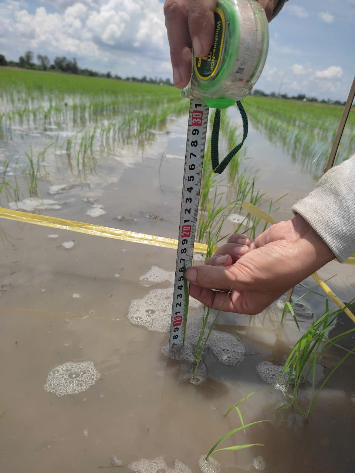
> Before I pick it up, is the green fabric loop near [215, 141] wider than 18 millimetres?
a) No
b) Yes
b
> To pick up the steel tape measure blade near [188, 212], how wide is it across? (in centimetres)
1.6 centimetres
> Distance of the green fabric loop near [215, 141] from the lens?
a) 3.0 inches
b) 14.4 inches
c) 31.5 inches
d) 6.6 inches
b
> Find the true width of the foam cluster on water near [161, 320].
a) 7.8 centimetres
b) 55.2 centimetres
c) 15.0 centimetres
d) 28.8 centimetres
a
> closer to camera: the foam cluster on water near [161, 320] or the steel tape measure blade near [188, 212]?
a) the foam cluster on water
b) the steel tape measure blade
b
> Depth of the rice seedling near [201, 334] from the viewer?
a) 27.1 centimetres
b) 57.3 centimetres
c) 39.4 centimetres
c
